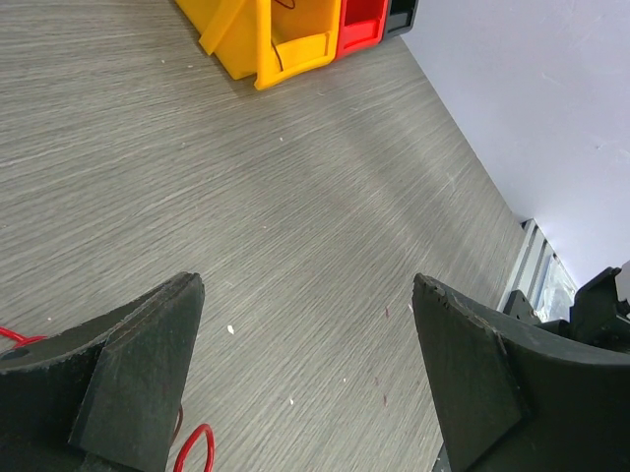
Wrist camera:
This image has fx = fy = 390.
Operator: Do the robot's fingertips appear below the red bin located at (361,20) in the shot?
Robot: yes
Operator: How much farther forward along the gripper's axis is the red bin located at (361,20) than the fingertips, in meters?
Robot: 0.396 m
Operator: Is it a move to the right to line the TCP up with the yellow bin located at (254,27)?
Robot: no
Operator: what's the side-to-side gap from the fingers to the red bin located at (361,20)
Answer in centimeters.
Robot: right by 6.0 cm
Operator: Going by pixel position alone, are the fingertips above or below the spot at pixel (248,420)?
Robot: above
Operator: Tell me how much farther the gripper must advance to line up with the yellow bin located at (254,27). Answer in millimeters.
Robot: 208 mm
